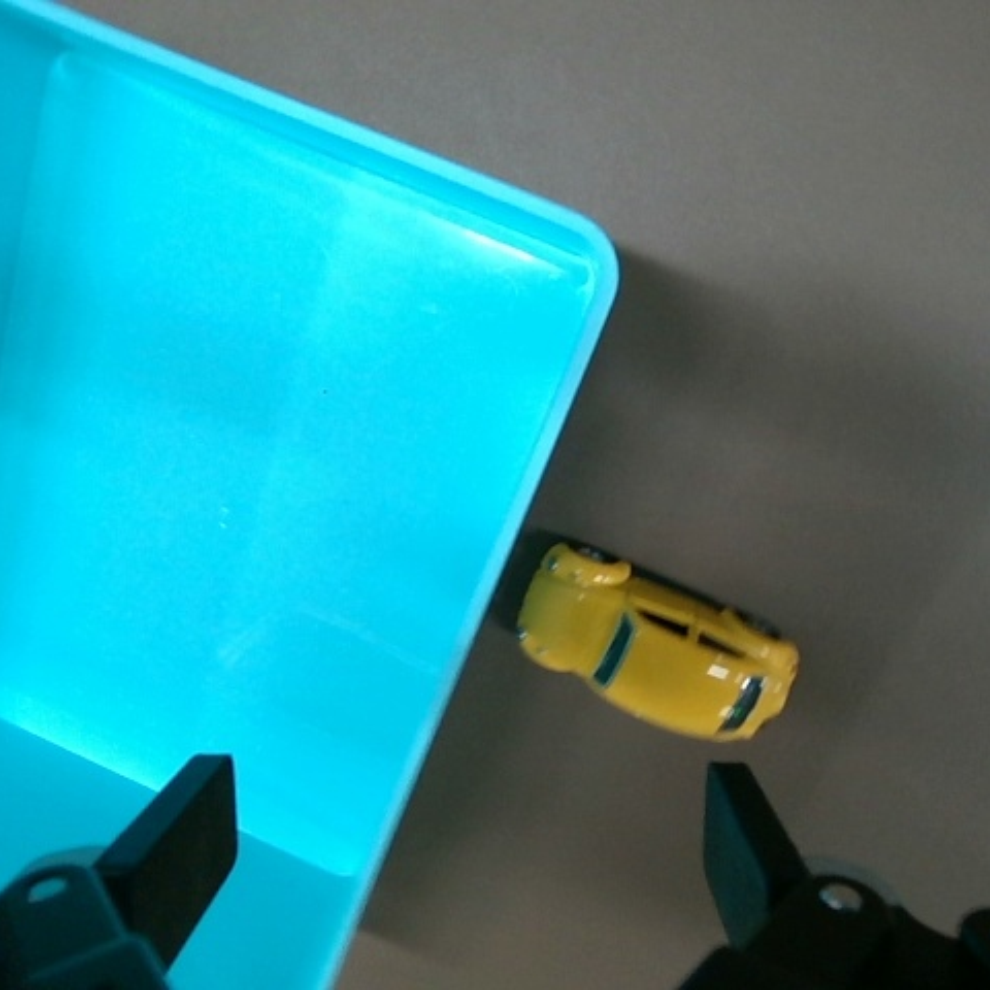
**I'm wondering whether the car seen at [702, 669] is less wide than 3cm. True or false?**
false

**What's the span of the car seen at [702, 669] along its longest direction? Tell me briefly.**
10.5cm end to end.

